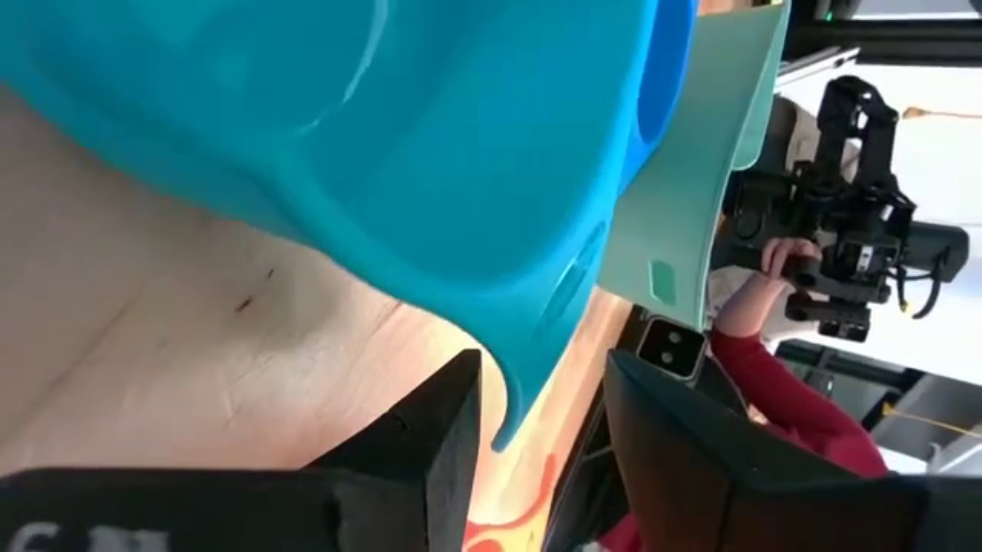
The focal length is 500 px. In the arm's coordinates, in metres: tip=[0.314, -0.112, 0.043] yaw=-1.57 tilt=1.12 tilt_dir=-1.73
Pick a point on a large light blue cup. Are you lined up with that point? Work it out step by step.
Large light blue cup: pixel (410, 131)
Spot straight below the gripper: (385, 322)
Offset right in the image ≈ -0.008 m (as if seen from straight overhead; perspective puts the point's pixel right of the landing spot)
Offset up in the image ≈ 0.050 m
Image right, in the arm's axes = (cos(yaw), sin(yaw)) = (cos(-1.57), sin(-1.57)) = (0.001, -1.000)
Image up, in the arm's axes = (-sin(yaw), cos(yaw)) = (1.000, 0.001)
Move = offset right × image right + offset up × image up = -0.008 × (0.001, -1.000) + 0.050 × (1.000, 0.001) = (0.050, 0.008) m
Target = tip + move = (0.314, -0.112) + (0.050, 0.008) = (0.364, -0.104) m
Distance to move = √(0.050² + 0.008²) = 0.051 m
Lined up (within 0.02 m)? 0.051 ≥ 0.02, so no
